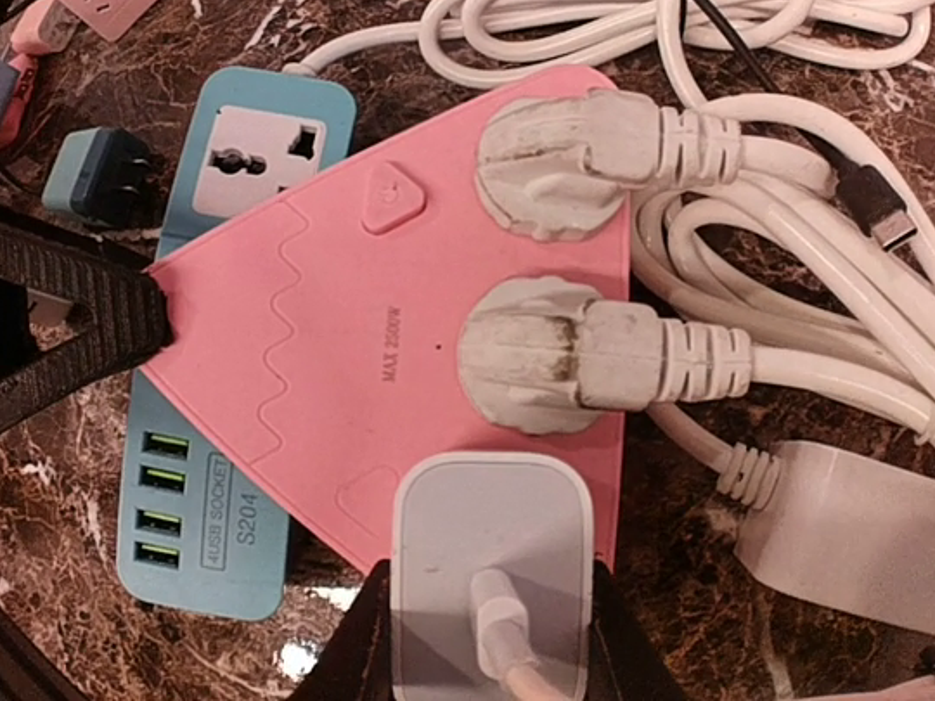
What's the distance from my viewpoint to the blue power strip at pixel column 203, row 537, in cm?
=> ~13.8 cm.
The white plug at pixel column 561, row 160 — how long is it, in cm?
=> ~5.5 cm.
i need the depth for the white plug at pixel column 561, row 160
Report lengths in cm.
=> ~11.1 cm.
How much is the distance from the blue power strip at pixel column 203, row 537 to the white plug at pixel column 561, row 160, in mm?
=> ~132 mm.
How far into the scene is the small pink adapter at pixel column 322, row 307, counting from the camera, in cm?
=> ~12.3 cm.
